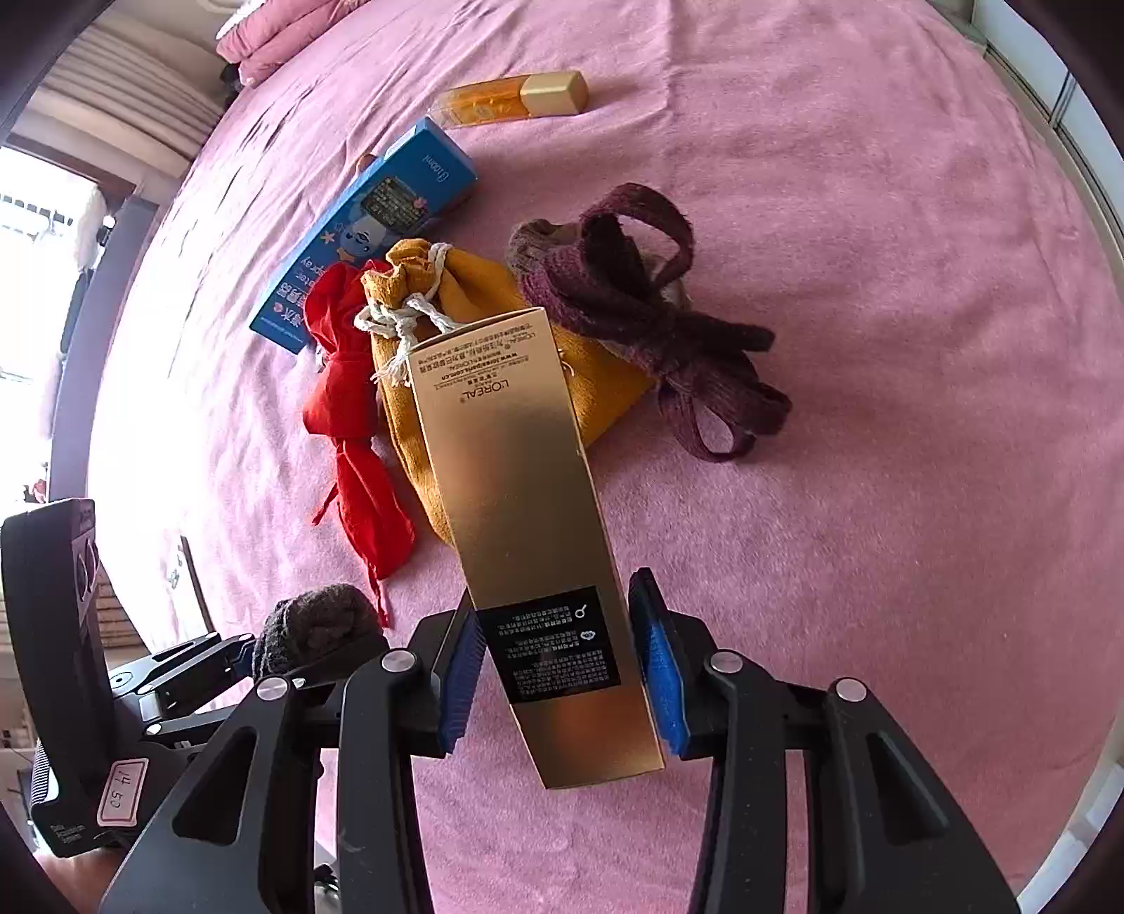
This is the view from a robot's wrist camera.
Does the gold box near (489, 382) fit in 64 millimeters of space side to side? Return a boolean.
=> True
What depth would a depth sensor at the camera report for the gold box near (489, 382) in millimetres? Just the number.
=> 96
